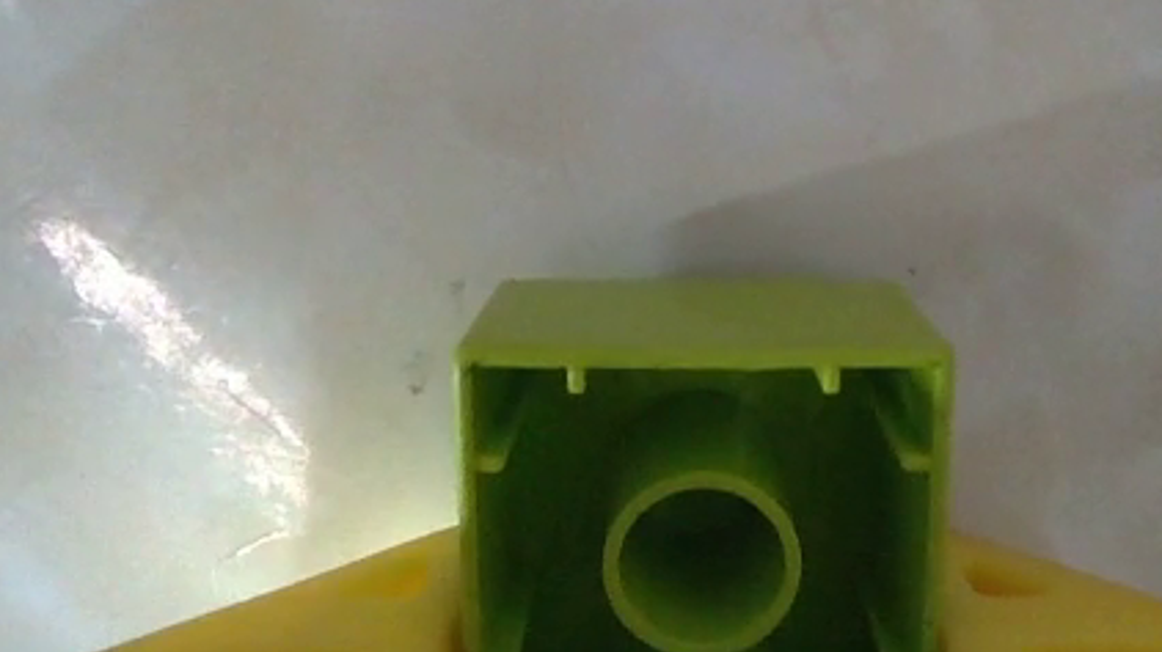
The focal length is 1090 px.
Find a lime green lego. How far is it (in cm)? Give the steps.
Pixel: (706, 463)
Edges: (463, 551), (940, 551)
Size in pixels = 940 - 463 = 477 px
Physical size ≈ 3.2 cm
Depth = focal length · physical size / size in pixels = 1090 · 3.2 / 477 = 7.3 cm
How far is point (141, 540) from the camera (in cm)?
9.2
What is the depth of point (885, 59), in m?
0.088
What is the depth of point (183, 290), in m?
0.090
